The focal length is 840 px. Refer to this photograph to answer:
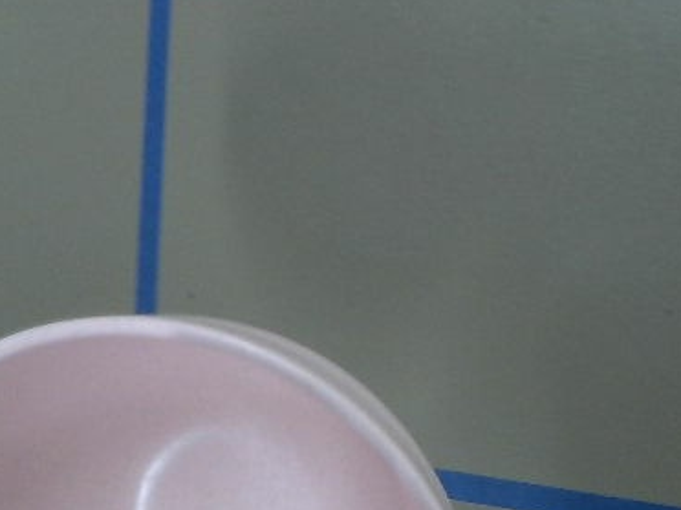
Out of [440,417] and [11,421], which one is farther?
[440,417]

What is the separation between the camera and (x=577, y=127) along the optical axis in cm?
28.4

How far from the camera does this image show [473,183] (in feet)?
0.980

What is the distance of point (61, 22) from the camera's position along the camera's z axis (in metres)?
0.360

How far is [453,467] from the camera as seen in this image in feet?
1.011

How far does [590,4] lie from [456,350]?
0.130 meters

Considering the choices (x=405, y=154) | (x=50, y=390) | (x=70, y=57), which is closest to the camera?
(x=50, y=390)

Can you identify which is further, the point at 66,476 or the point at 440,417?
the point at 440,417

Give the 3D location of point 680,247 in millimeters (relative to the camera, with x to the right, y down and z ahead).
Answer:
(113, -2, 275)

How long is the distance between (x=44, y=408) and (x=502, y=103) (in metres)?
0.178

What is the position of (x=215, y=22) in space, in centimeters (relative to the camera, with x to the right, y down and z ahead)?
(-5.0, -9.2, 33.3)

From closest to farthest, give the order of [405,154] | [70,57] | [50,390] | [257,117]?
[50,390], [405,154], [257,117], [70,57]

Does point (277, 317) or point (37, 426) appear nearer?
point (37, 426)

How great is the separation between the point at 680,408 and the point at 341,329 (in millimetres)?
122

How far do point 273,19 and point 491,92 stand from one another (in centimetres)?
9.1

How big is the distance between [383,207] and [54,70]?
15.9 cm

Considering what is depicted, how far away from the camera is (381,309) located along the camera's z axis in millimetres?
314

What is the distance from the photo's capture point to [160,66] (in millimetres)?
343

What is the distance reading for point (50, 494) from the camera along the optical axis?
20.9cm

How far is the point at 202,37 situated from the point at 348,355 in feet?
0.453

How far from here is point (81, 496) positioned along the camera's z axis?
0.213 metres

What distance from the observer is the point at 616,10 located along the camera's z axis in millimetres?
277

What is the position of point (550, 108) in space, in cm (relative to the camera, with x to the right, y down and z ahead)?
(7.3, -5.1, 28.7)
